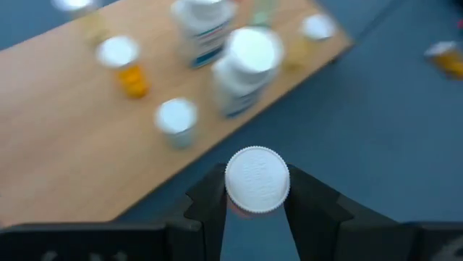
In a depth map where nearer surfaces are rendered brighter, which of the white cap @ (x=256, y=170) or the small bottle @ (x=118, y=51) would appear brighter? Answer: the white cap
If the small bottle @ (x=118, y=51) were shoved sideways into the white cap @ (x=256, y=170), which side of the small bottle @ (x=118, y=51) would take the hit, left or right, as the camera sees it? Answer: right
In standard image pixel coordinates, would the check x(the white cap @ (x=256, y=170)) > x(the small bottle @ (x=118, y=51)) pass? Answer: yes
